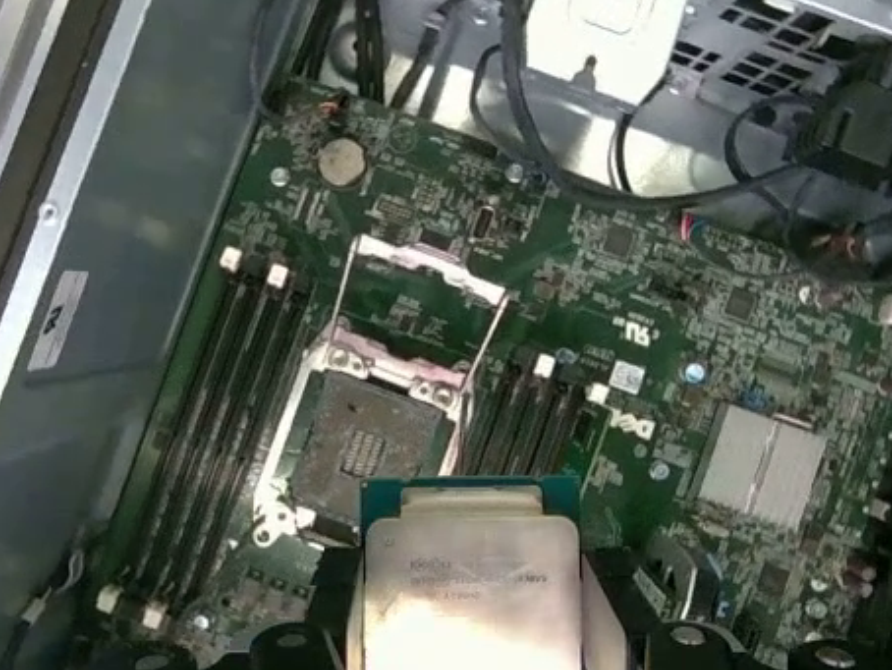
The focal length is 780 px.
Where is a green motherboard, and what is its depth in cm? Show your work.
Pixel: (641, 340)
Endpoints: (179, 340), (869, 586)
Apparent size = sqrt((869 - 179)^2 + (586 - 340)^2) = 733 px
Actual size: about 30.7 cm
Distance from the camera = focal length * actual size / apparent size = 780 * 30.7 / 733 = 32.7 cm
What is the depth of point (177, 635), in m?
0.323
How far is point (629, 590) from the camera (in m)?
0.134
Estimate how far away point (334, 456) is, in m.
0.327
